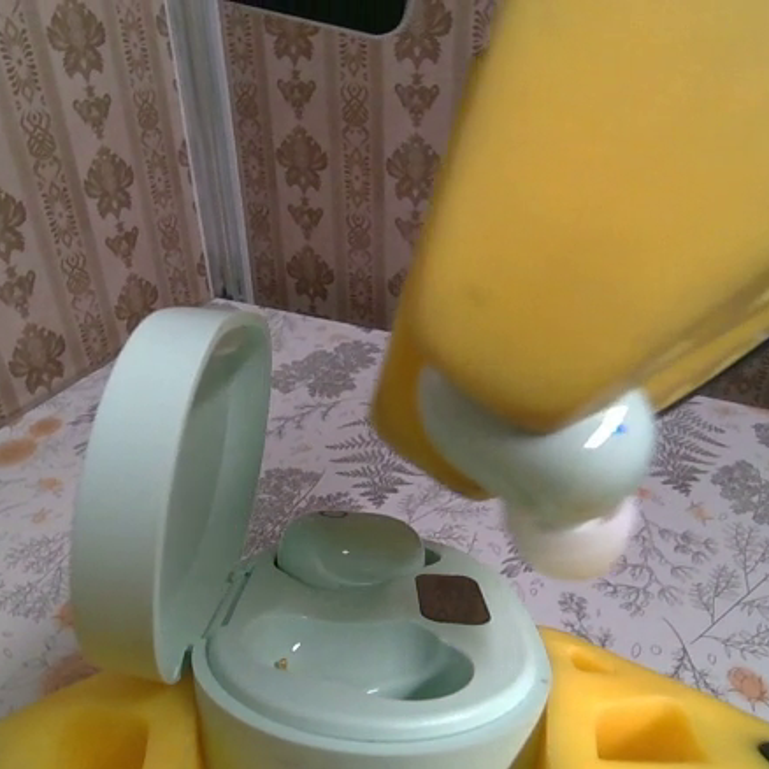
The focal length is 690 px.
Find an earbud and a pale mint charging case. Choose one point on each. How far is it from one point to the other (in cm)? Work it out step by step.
Earbud: pixel (327, 548), depth ≈ 9.2 cm
Pale mint charging case: pixel (371, 676), depth ≈ 7.4 cm
Difference in the image plane ≈ 1.2 cm
Depth difference = 9.2 - 7.4 = 1.8 cm
Straight-line distance = √(difference in the image plane² + depth difference²) = √(1.2² + 1.8²) = 2.2 cm
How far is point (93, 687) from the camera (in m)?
0.071
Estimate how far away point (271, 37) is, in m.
0.715
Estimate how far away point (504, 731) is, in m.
0.062
